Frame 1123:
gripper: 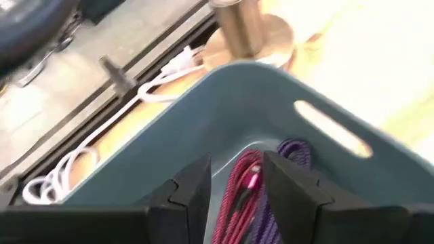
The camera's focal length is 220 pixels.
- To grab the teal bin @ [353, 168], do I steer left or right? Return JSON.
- {"value": "right"}
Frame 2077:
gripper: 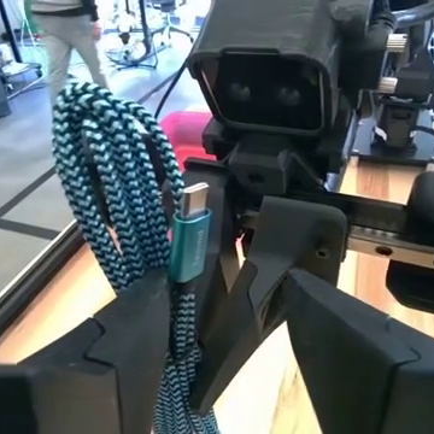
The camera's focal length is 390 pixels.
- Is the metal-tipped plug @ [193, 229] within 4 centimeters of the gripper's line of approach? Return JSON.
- {"value": true}
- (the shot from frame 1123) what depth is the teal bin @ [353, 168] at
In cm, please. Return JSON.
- {"value_cm": 12.2}
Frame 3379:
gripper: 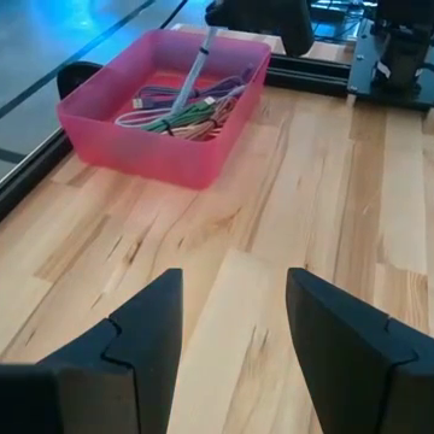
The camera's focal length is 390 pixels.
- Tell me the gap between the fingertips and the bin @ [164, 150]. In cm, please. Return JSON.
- {"value_cm": 30.7}
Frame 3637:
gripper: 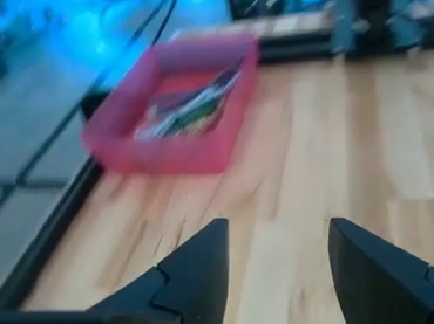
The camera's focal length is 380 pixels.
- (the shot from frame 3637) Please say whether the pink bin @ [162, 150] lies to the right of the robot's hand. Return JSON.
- {"value": false}
